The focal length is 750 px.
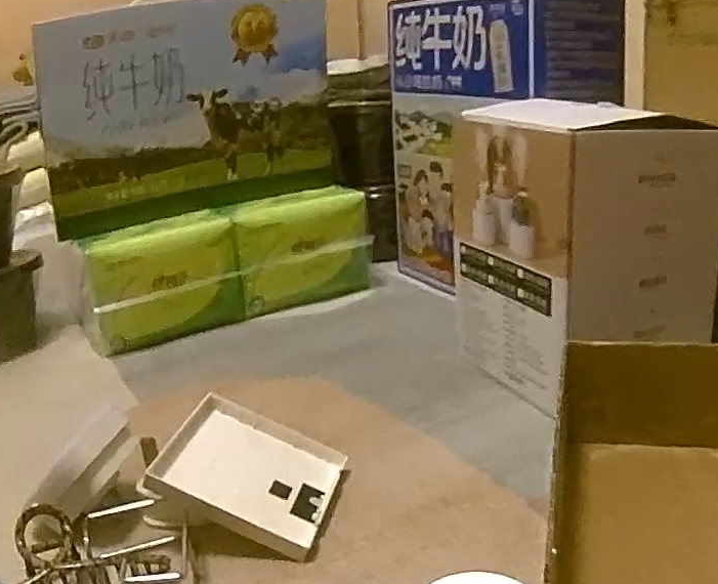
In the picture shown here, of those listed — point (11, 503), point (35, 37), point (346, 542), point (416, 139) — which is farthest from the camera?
point (416, 139)

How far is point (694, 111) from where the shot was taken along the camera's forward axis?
18.82 inches

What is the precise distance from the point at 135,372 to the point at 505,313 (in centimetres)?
29.4

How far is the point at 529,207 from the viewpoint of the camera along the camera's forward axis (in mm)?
446

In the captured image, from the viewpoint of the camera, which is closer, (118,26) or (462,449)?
(462,449)

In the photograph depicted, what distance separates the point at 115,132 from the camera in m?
0.648

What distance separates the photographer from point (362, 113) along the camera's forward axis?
775 millimetres

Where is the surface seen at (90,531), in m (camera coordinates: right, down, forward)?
(-0.148, 0.121, 0.382)

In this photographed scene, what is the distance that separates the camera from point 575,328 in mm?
435

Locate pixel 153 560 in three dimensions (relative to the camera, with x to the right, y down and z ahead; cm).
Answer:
(-10.2, 12.4, 34.5)

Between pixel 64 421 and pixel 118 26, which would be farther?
pixel 118 26

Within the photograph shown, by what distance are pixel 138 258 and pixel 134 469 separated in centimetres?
25.5

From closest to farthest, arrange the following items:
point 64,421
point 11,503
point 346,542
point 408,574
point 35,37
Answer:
point 408,574 → point 346,542 → point 11,503 → point 64,421 → point 35,37

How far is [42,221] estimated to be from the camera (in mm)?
714

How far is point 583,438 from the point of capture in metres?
0.413

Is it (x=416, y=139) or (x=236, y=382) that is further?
(x=416, y=139)

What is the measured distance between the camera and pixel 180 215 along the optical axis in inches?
27.16

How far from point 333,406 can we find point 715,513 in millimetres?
253

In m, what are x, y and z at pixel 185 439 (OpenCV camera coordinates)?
(-0.091, 0.073, 0.390)

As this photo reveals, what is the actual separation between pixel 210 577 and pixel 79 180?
1.396ft

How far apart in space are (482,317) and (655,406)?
0.150m

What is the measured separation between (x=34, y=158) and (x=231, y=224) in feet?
2.456

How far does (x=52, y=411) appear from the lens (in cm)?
54.2
